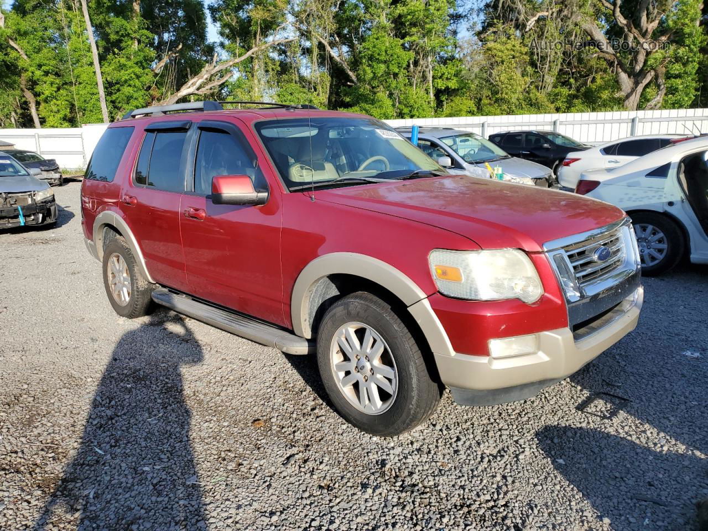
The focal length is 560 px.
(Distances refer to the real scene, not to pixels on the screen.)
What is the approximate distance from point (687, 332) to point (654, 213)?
2.05 m

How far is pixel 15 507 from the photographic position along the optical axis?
280 cm

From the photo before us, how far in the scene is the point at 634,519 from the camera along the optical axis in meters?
2.61

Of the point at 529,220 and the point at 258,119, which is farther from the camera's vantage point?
the point at 258,119

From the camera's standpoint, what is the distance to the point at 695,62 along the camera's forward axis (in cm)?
2891

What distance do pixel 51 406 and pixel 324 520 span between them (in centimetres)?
226

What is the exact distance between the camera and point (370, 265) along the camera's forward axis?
3.05 metres

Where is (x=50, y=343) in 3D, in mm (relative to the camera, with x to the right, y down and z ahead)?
(-2715, 694, 5043)

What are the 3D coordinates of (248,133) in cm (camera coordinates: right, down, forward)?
(-74, -93, 397)

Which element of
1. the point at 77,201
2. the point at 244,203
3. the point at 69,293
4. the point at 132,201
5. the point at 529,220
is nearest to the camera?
the point at 529,220

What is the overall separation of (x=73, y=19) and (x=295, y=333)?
125 feet

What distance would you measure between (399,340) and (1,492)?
220cm

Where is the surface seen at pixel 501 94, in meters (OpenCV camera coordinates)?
(8.33, -9.60, 31.78)

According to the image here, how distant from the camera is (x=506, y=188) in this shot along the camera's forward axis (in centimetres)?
388

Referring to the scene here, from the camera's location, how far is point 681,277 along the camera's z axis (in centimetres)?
660

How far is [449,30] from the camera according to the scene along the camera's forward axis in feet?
120

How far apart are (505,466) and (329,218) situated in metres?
1.69

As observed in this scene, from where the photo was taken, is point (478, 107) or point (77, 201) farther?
point (478, 107)

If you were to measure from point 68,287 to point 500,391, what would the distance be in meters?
5.84

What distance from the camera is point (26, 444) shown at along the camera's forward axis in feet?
11.1

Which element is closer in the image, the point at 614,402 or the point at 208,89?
the point at 614,402

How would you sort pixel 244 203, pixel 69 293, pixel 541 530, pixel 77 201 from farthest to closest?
pixel 77 201, pixel 69 293, pixel 244 203, pixel 541 530

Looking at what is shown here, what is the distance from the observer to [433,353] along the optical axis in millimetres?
2893
